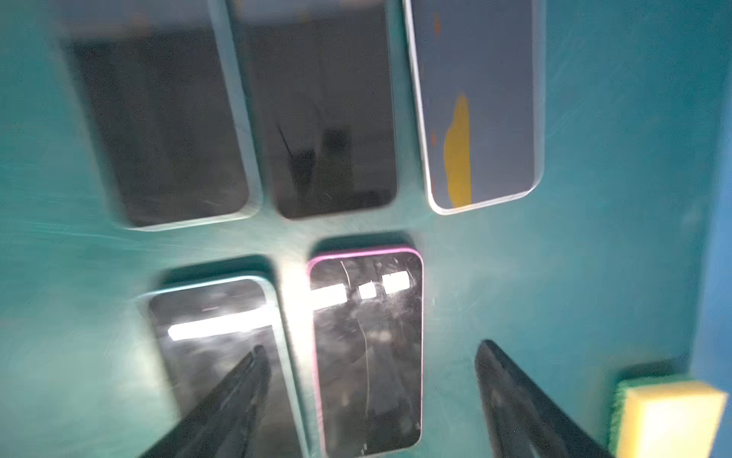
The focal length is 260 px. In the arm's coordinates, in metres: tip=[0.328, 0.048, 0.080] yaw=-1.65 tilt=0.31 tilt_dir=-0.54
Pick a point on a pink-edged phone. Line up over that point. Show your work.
Pink-edged phone: pixel (366, 302)
Where the gripper would land: (350, 277)
Offset right in the image ≈ 0.010 m
Offset up in the image ≈ -0.018 m
Image right, in the arm's axes = (cos(yaw), sin(yaw)) = (cos(-1.65), sin(-1.65)) = (-0.079, -0.997)
Image up, in the arm's axes = (-sin(yaw), cos(yaw)) = (0.997, -0.079)
Move = offset right × image right + offset up × image up = 0.010 × (-0.079, -0.997) + (-0.018) × (0.997, -0.079) = (-0.019, -0.009) m
Target = tip + move = (0.328, 0.048) + (-0.019, -0.009) = (0.309, 0.039) m
Length of the move = √((-0.019)² + (-0.009)²) = 0.021 m
Lined up before moving (within 0.02 m)? 0.021 ≥ 0.02, so no
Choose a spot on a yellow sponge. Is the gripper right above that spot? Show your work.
Yellow sponge: pixel (670, 420)
Where the gripper would land: (350, 277)
Offset right in the image ≈ 0.243 m
Offset up in the image ≈ -0.120 m
Image right, in the arm's axes = (cos(yaw), sin(yaw)) = (cos(-1.65), sin(-1.65)) = (-0.079, -0.997)
Image up, in the arm's axes = (-sin(yaw), cos(yaw)) = (0.997, -0.079)
Move = offset right × image right + offset up × image up = 0.243 × (-0.079, -0.997) + (-0.120) × (0.997, -0.079) = (-0.139, -0.233) m
Target = tip + move = (0.328, 0.048) + (-0.139, -0.233) = (0.189, -0.185) m
Length of the move = √((-0.139)² + (-0.233)²) = 0.271 m
Lined up (within 0.02 m)? 0.271 ≥ 0.02, so no
